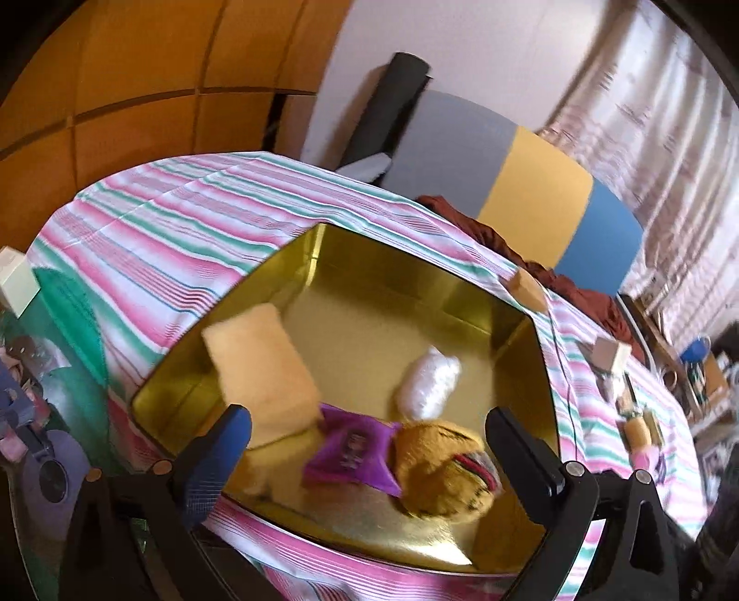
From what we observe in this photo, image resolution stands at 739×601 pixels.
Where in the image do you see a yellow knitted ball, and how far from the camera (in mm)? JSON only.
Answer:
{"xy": [444, 467], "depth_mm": 143}

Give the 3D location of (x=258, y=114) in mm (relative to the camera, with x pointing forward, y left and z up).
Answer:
(751, 387, 737)

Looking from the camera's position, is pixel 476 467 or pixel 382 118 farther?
pixel 382 118

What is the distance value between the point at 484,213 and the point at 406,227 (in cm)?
62.6

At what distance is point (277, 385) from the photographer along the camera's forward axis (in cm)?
15.6

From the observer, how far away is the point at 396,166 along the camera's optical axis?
925 millimetres

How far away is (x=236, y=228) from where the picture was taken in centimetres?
32.7

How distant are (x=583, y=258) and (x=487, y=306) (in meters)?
0.952

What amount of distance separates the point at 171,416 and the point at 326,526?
125mm

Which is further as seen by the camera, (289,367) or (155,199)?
(155,199)

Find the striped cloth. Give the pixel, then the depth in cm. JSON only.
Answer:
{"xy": [162, 222], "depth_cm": 29.2}

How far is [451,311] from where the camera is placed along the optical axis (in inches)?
12.80

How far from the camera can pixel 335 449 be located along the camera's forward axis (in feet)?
0.480

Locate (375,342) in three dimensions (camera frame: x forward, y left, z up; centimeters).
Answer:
(26.4, -0.8, -1.8)

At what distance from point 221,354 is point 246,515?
0.099 meters

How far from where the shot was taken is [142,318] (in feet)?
0.635

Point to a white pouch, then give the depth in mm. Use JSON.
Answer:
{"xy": [430, 382], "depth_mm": 200}

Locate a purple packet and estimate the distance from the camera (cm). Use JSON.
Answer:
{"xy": [356, 456], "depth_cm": 14.4}

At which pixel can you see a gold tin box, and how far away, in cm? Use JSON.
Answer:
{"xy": [416, 287], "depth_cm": 32.0}

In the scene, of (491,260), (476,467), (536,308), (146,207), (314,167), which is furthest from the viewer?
(314,167)

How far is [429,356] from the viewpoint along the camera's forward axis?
226 millimetres

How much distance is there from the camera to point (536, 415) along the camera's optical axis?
21.4cm

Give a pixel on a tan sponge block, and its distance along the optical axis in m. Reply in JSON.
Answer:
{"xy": [263, 365], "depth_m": 0.158}
